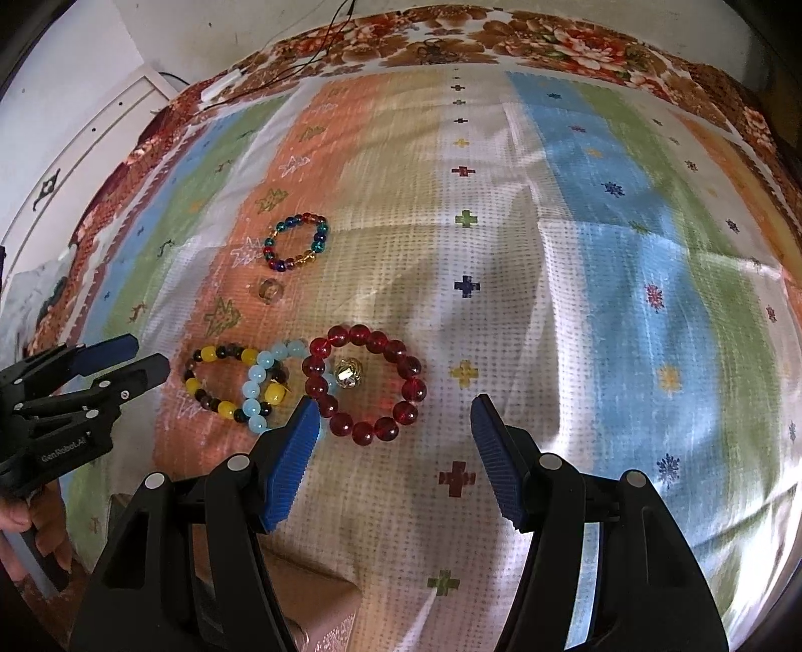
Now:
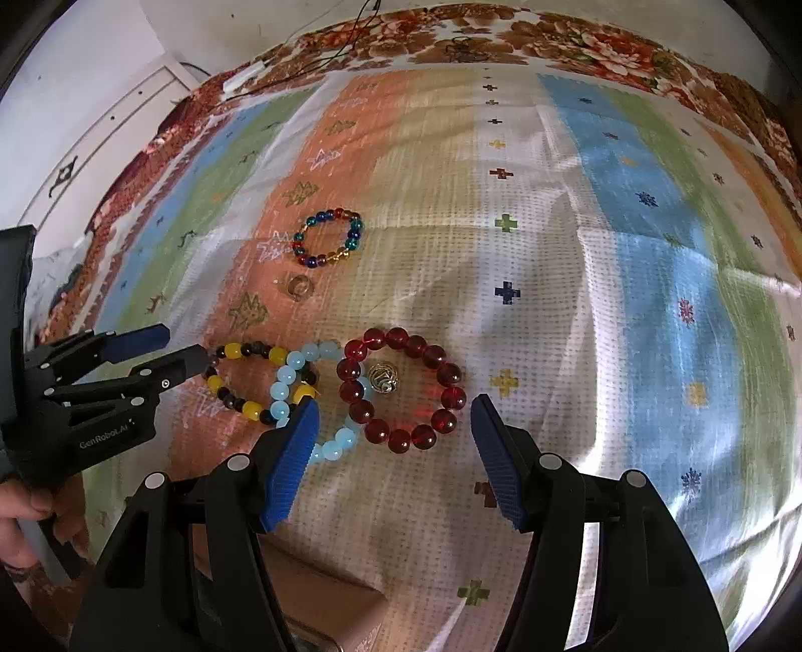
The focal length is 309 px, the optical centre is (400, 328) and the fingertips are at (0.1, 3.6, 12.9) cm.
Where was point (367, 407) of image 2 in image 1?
[331, 401]
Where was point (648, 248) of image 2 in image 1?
[612, 235]
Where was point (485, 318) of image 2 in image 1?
[445, 311]
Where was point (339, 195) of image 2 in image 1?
[308, 200]
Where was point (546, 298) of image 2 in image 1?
[505, 290]
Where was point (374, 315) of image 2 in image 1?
[338, 314]
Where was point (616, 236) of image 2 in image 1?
[578, 226]
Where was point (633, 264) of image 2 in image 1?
[597, 252]
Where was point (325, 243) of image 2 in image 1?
[294, 247]
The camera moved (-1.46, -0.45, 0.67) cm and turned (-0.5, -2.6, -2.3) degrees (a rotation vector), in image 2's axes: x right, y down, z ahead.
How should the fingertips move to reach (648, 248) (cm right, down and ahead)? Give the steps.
Match in image 1: (612, 235)
Lens distortion: too large to triangulate
Depth by eye ≈ 16.8 cm
Right of the camera ≈ 18.4 cm
Down from the camera ≈ -6.0 cm
From the fingertips = (right, down, depth) − fingertips = (18.4, -6.0, 16.8) − (0.1, 3.6, 12.9) = (18.3, -9.6, 3.9) cm
Between the fingers? no
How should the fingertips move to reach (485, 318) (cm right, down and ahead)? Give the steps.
Match in image 1: (445, 311)
Lens distortion: too large to triangulate
Depth by eye ≈ 18.0 cm
Right of the camera = (x − centre x) × depth ÷ focal length = (485 − 400) × 18.0 ÷ 309 = 5.0 cm
Down from the camera = (y − centre y) × depth ÷ focal length = (318 − 328) × 18.0 ÷ 309 = -0.6 cm
From the fingertips = (right, down, depth) − fingertips = (5.0, -0.6, 18.0) − (0.1, 3.6, 12.9) = (4.9, -4.2, 5.1) cm
Between the fingers? no
